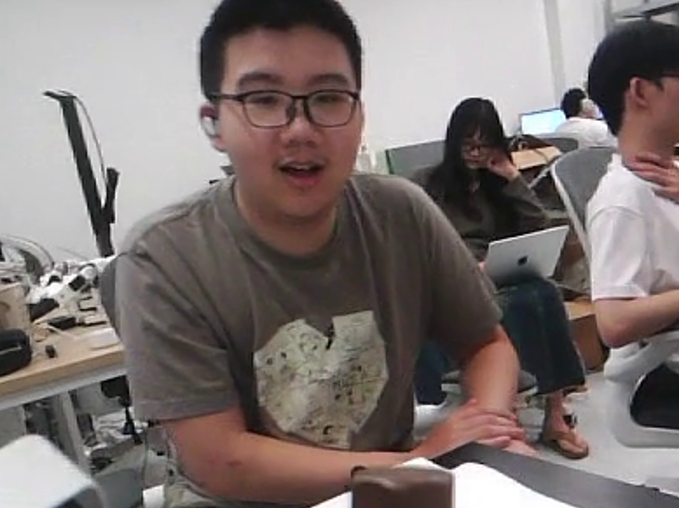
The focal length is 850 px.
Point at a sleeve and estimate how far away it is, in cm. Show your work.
Location: (177, 358)
Endpoints: (152, 255), (189, 417)
Apparent size = sqrt((189 - 152)^2 + (417 - 255)^2) = 166 px
Real size: about 19.4 cm
Depth = focal length * real size / apparent size = 850 * 19.4 / 166 = 99.3 cm
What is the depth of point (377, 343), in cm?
109.8
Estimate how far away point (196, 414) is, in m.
1.014
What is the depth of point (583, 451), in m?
2.984
